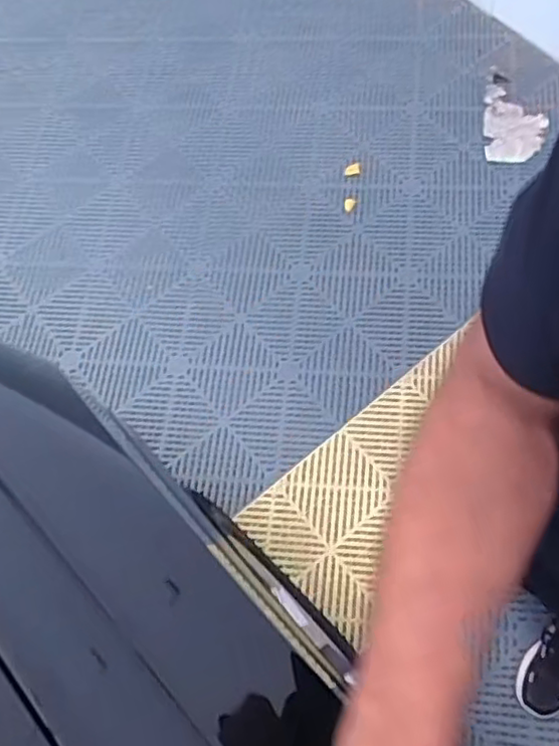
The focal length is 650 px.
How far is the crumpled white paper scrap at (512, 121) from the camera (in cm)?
172.9
